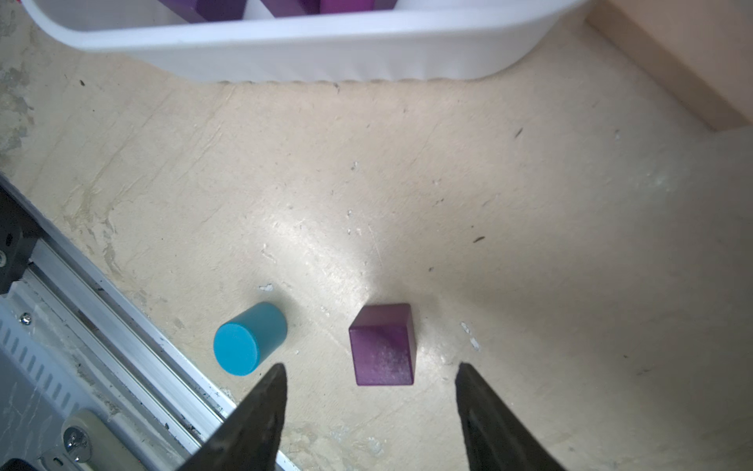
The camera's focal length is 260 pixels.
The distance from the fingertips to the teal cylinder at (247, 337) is 87 mm.
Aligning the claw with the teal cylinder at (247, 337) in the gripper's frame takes 70 mm to the left and 26 mm down.
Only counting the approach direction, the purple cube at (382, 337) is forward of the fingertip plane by 33 mm.
